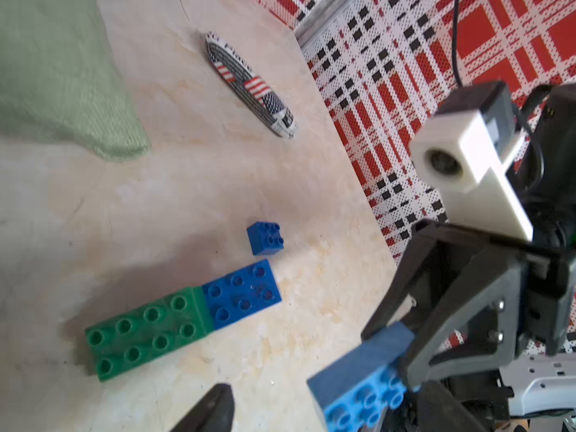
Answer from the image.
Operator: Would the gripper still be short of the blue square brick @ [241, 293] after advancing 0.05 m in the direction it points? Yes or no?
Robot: yes
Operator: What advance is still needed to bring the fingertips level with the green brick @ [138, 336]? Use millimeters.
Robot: 59 mm ahead.
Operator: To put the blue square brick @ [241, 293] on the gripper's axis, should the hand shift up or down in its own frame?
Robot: Go down.
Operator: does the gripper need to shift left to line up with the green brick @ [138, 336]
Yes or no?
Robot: yes
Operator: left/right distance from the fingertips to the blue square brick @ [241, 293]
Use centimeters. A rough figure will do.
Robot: That's 6 cm to the left.
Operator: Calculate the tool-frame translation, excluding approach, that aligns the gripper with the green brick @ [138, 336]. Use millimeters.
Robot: It's 111 mm to the left and 32 mm down in the gripper's frame.
